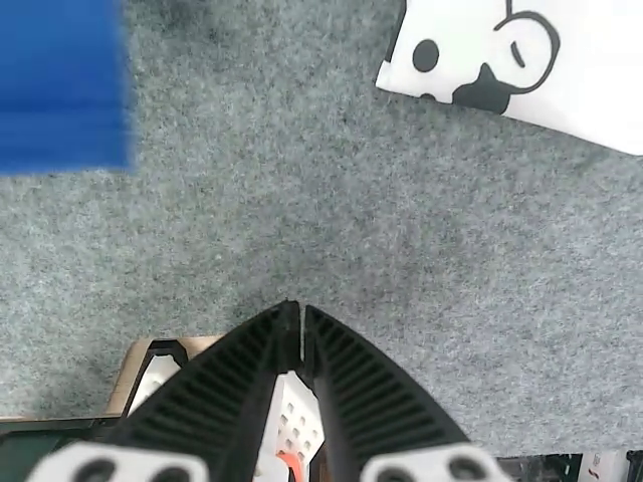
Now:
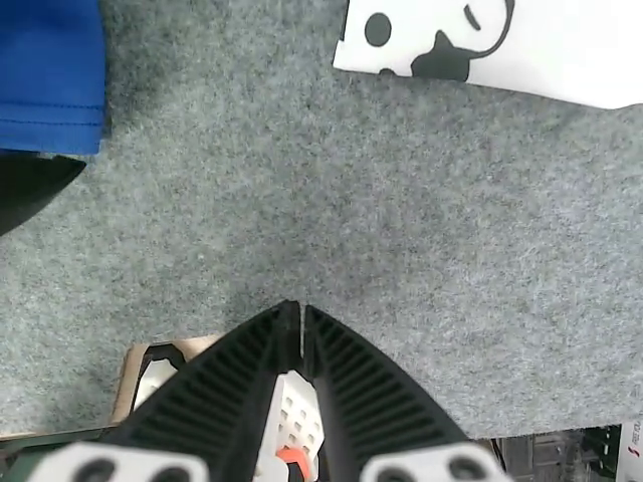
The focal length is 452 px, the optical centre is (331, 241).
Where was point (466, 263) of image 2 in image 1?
[478, 287]
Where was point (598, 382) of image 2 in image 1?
[588, 411]
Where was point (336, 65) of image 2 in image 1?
[378, 85]
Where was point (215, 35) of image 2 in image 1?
[261, 42]
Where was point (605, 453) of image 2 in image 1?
[565, 473]
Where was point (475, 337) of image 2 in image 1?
[477, 359]
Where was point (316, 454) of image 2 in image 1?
[310, 460]
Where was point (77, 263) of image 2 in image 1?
[91, 252]
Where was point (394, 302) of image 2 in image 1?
[403, 319]
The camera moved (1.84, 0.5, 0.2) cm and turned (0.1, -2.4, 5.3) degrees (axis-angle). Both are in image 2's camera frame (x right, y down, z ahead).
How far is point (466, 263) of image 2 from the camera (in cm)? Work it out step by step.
In image 1: (478, 287)
Lens distortion: small
Corrected for the turn = (478, 287) rotated by (-0.1, 2.4, -5.3) degrees = (503, 274)
Parallax in x = 503 - 466 = 37 px
Pixels from centre = 503 - 331 = 172 px
Depth = (focal length * move right - pixels from centre * move ahead) / parallax = (452 * 1.84 - 172 * 0.2) / 37 = (831.68 - 34.4) / 37 = 797.28 / 37 = 21.5 cm
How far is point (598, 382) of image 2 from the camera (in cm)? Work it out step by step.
In image 1: (588, 411)
Lens distortion: small
Corrected for the turn = (588, 411) rotated by (-0.1, 2.4, -5.3) degrees = (629, 390)
Parallax in x = 629 - 598 = 31 px
Pixels from centre = 629 - 331 = 298 px
Depth = (focal length * move right - pixels from centre * move ahead) / parallax = (452 * 1.84 - 298 * 0.2) / 31 = (831.68 - 59.6) / 31 = 772.08 / 31 = 24.9 cm
